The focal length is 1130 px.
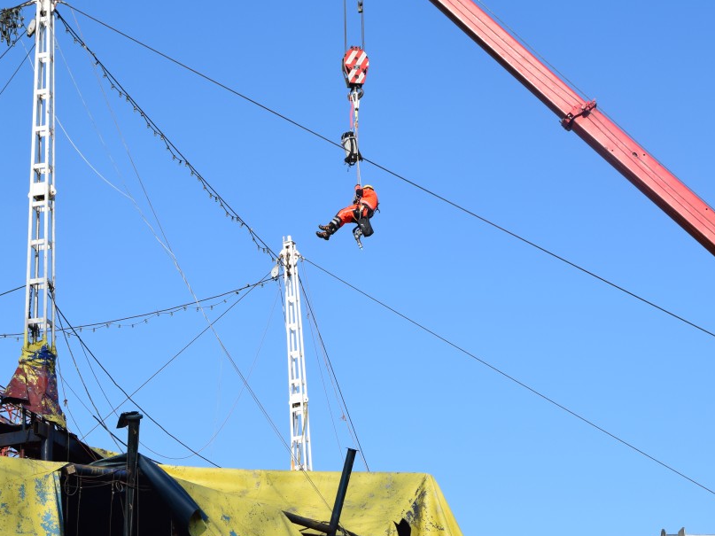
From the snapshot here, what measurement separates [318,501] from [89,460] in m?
5.65

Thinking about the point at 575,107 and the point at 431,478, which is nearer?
the point at 431,478

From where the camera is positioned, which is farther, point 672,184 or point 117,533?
point 672,184

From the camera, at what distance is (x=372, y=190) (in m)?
19.0

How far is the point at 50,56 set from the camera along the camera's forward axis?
66.1ft

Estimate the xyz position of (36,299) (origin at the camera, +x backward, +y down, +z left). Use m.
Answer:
(-18.51, 0.51, 5.30)

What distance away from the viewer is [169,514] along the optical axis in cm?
1103

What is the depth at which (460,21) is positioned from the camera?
21.2 m

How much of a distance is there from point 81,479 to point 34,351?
24.1ft

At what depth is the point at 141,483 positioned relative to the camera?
11.4 m

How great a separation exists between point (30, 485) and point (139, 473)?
116 centimetres

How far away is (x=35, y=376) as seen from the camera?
17.8 meters

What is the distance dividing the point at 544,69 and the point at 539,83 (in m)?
0.30

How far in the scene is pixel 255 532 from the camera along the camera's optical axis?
1159 centimetres

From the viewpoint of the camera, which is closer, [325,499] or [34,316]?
[325,499]

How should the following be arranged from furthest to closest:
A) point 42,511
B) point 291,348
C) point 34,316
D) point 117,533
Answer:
point 291,348
point 34,316
point 117,533
point 42,511

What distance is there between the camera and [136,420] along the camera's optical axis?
1051cm

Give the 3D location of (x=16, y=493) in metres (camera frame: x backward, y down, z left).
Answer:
(-10.14, 2.04, 3.09)

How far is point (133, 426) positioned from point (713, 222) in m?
11.1

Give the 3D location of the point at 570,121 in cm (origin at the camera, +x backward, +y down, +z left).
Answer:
(-1968, -252, -366)

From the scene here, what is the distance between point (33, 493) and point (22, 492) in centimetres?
12

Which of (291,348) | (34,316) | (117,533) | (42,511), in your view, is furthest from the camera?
(291,348)

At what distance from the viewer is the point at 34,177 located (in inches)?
766
